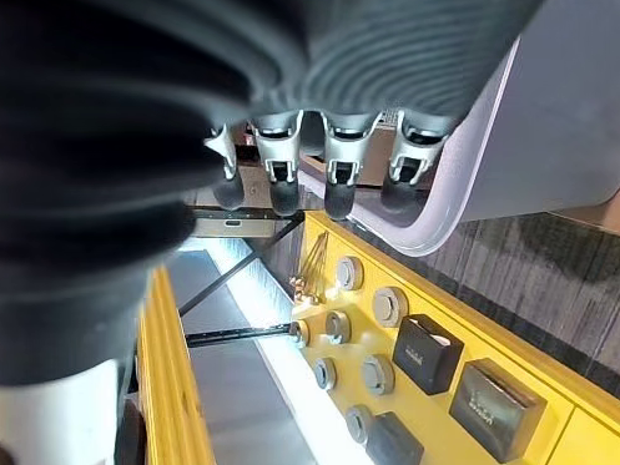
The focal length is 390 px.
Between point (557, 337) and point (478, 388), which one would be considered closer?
point (478, 388)

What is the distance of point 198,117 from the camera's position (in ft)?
0.210

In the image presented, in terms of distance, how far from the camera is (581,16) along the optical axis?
1.096 ft

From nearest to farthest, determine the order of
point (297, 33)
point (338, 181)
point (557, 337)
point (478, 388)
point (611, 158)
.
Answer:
1. point (297, 33)
2. point (338, 181)
3. point (611, 158)
4. point (478, 388)
5. point (557, 337)

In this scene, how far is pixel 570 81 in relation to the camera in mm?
365

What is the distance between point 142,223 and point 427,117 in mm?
96

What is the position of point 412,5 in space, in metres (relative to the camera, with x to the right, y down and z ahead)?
(0.018, -0.040, 0.073)

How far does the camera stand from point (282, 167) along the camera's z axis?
0.545ft

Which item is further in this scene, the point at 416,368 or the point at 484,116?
the point at 416,368

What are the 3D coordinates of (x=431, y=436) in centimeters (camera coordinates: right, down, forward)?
(21.0, 35.6, 67.0)

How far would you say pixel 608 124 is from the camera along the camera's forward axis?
0.434 metres

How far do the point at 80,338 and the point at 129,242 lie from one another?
0.017 metres

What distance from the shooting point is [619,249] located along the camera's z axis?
646 mm

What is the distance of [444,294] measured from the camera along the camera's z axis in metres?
0.697

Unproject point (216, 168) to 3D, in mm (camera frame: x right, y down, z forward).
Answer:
(-18, -12, 73)

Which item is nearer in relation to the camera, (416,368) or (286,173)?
(286,173)

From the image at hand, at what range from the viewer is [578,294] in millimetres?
697

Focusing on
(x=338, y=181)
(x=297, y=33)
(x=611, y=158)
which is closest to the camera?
(x=297, y=33)

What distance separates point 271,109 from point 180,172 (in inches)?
1.87

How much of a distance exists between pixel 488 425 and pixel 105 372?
1.967 ft

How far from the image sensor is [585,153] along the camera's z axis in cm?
43.6

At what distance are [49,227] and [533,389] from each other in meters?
0.632

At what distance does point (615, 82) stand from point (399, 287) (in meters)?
0.420
